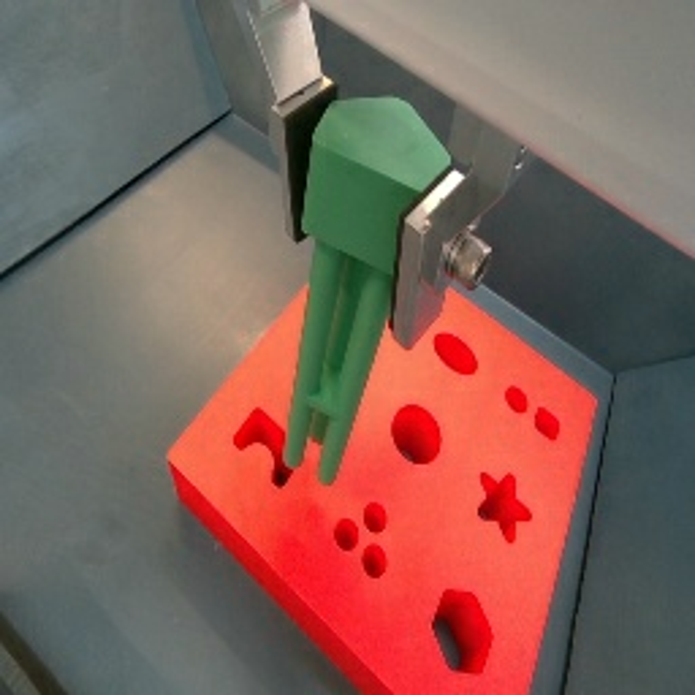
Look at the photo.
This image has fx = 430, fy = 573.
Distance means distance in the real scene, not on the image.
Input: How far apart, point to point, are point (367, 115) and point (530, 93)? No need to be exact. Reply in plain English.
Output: The 3D distance between point (367, 115) and point (530, 93) comes to 0.08 meters.
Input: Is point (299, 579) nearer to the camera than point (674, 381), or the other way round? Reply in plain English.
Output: Of point (674, 381) and point (299, 579), nearest the camera position is point (299, 579).
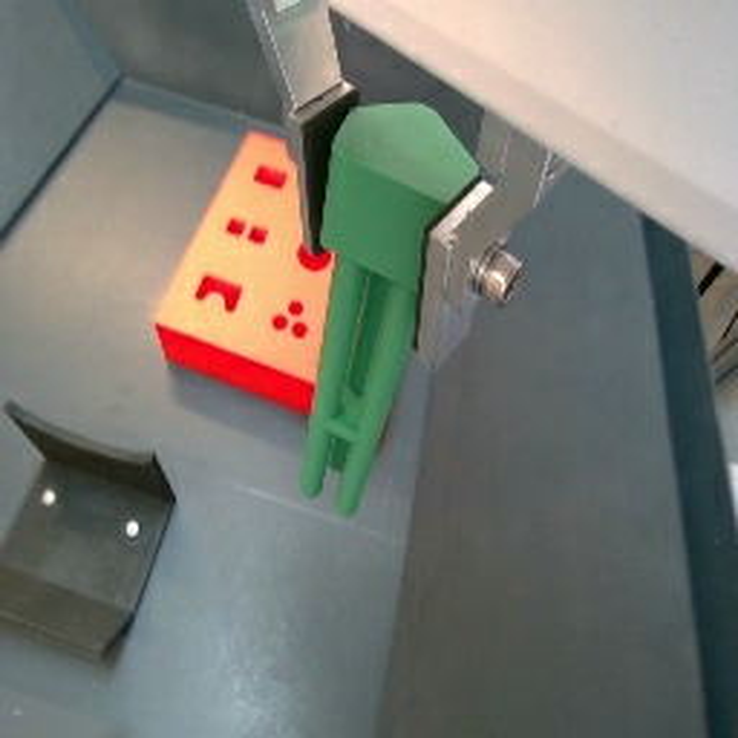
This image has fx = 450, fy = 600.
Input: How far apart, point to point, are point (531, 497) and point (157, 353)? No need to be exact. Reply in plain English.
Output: The 3D distance between point (531, 497) and point (157, 353) comes to 0.37 meters.
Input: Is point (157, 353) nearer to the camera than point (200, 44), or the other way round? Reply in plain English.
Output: Of point (200, 44) and point (157, 353), nearest the camera position is point (157, 353).
